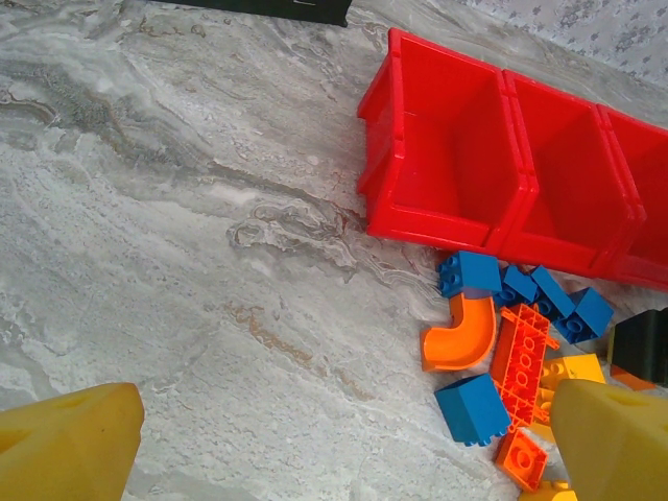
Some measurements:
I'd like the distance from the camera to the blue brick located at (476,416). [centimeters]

28.5 cm

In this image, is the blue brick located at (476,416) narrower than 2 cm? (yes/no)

no

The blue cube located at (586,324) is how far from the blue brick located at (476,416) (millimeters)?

152 mm

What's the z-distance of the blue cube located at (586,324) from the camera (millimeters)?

359 mm

